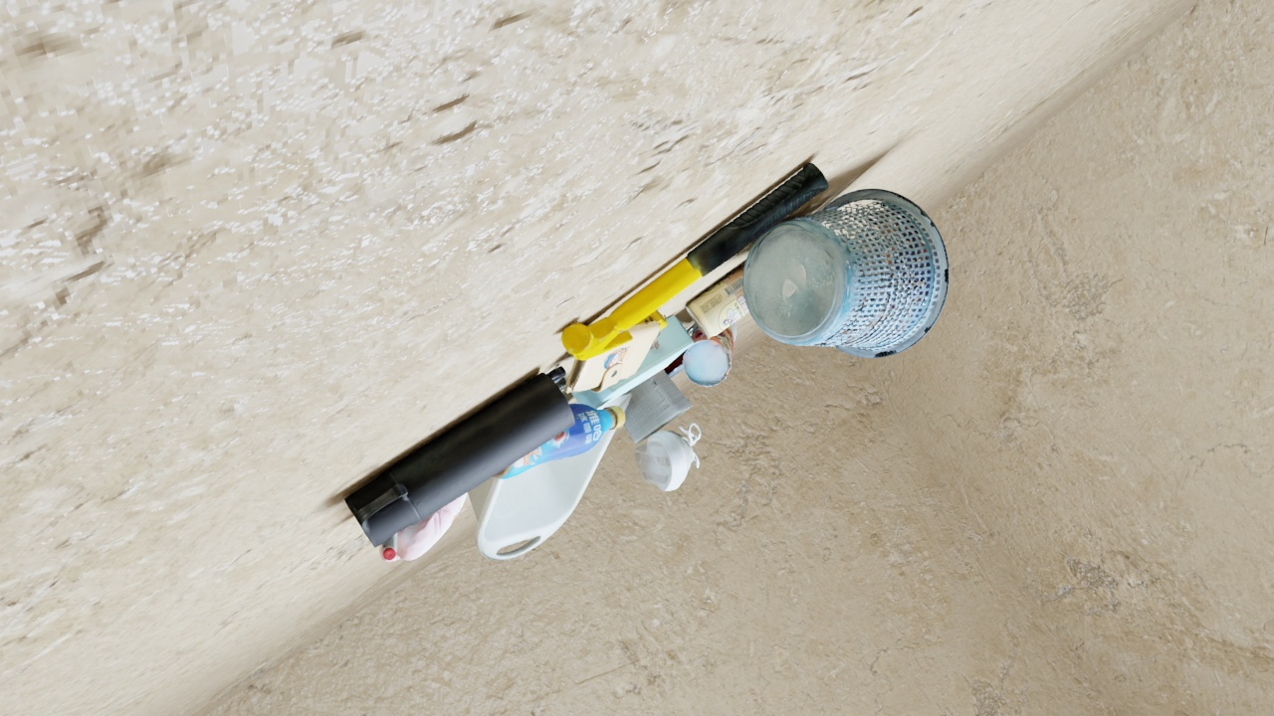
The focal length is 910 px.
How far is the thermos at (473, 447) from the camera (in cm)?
94.3
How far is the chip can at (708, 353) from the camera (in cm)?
137.7
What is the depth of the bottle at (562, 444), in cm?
111.2
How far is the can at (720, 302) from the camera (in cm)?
125.6
